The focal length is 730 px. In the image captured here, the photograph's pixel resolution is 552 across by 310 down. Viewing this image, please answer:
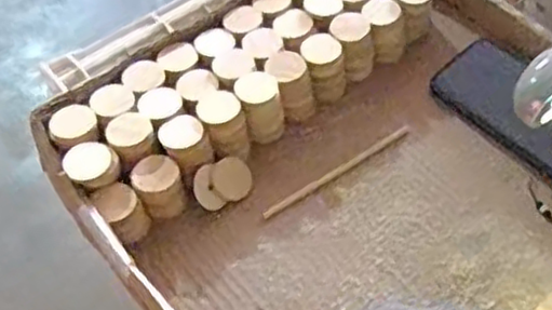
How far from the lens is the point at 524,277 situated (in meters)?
0.537

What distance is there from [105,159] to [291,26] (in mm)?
202

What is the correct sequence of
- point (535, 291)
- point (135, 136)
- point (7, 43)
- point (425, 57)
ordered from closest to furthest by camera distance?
point (535, 291)
point (135, 136)
point (425, 57)
point (7, 43)

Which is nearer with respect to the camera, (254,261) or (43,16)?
(254,261)

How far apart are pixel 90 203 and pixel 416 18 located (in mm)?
326

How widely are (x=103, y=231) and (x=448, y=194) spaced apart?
27.1 cm

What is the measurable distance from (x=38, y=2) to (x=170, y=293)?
1.415 metres

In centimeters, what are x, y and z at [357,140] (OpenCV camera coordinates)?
(6.9, -1.2, 62.1)

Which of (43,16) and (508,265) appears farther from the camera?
(43,16)

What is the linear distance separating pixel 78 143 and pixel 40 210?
774 mm

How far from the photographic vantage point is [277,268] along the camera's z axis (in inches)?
21.80

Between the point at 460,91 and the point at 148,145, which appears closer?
the point at 148,145

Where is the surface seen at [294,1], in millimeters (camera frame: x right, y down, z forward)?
(17, -140, 664)

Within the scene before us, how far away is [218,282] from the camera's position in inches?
21.62

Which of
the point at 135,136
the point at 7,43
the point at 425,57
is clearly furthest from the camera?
the point at 7,43

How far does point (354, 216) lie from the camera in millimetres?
579

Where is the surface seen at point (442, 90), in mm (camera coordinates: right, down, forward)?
(148, -58, 644)

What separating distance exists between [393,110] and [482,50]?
103 mm

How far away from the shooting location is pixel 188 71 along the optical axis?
24.78 inches

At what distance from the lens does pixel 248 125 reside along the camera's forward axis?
0.596 meters

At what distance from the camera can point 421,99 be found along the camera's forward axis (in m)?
0.643

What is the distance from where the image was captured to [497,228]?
56.4 centimetres

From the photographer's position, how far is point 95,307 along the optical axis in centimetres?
134.1
